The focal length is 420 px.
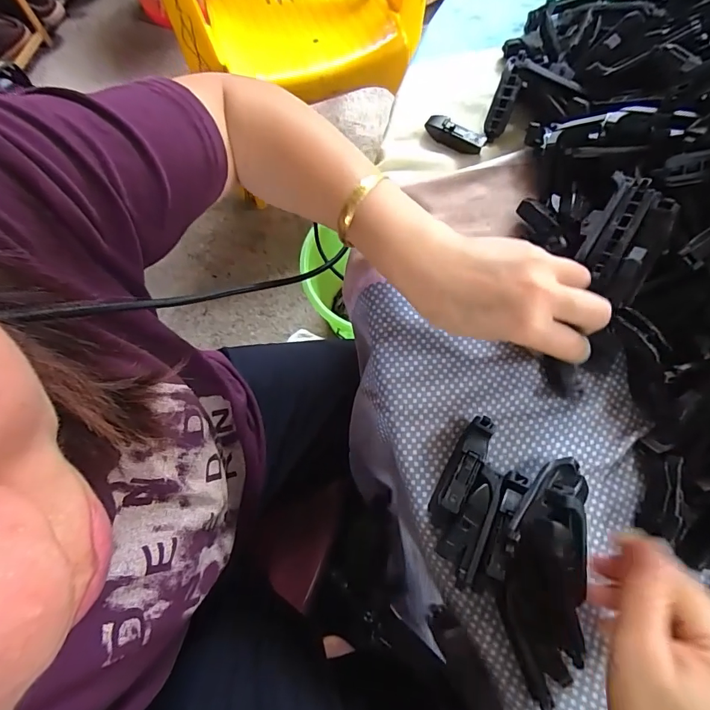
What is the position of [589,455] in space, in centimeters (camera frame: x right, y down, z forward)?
(15.8, 6.8, 28.3)

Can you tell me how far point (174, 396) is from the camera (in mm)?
295

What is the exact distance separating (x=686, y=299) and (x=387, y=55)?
101.1 cm

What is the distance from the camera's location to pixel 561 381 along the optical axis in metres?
0.297

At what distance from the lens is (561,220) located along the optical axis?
0.306m

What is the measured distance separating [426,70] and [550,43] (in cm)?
10.8

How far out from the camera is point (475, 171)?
34.1 cm

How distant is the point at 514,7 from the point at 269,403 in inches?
20.04

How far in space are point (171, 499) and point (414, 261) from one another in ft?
0.775

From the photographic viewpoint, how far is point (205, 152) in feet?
0.930

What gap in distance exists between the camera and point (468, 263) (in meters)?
0.249

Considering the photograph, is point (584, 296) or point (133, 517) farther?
point (133, 517)

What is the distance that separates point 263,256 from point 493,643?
116.4 centimetres

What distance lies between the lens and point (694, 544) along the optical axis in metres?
0.257

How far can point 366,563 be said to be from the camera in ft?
3.109

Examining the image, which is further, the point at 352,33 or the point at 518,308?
the point at 352,33

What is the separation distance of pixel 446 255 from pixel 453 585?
20.5 cm

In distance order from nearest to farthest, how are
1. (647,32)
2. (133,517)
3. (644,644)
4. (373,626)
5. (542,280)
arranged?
(644,644)
(542,280)
(133,517)
(647,32)
(373,626)

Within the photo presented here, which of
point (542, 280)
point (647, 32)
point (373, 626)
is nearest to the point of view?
point (542, 280)

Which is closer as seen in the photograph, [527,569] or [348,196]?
[527,569]

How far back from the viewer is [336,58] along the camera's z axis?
1.000 meters

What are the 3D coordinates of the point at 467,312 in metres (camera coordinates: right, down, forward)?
(0.067, -0.025, 0.251)

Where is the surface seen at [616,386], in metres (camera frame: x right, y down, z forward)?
(0.184, 0.022, 0.295)
